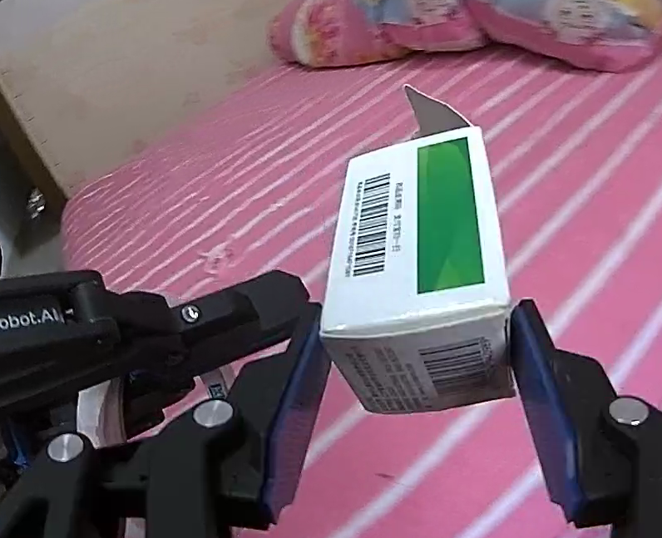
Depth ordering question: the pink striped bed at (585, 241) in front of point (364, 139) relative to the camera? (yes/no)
Yes.
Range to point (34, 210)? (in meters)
Somewhere near 3.971 meters.
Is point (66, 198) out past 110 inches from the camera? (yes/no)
No.
